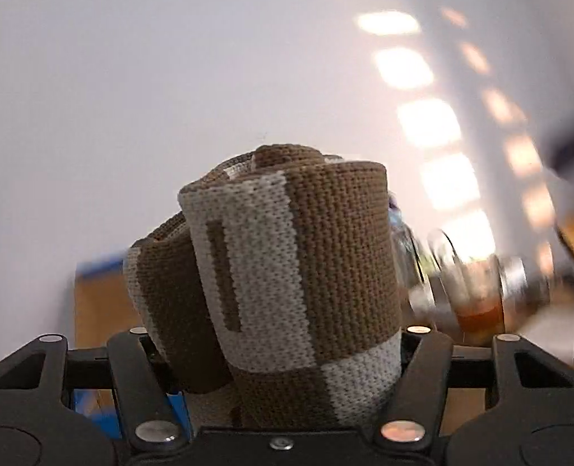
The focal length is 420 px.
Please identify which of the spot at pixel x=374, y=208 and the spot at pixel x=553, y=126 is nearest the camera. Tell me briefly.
The spot at pixel x=374, y=208.
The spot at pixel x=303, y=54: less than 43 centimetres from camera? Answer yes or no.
No
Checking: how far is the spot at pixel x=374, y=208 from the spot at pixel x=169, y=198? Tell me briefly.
About 63.4 centimetres, straight-line.
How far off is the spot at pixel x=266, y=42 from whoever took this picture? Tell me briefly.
Depth: 72.7 centimetres.
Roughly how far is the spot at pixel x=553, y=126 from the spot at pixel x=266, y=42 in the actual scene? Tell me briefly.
About 75.1 centimetres apart.
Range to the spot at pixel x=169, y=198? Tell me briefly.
67.4 centimetres from the camera.
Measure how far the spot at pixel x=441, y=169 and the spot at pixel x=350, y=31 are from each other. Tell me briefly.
Best guess: 33.6 centimetres.
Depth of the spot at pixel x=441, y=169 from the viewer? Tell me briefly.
The camera is 80.2 centimetres from the spot at pixel x=441, y=169.
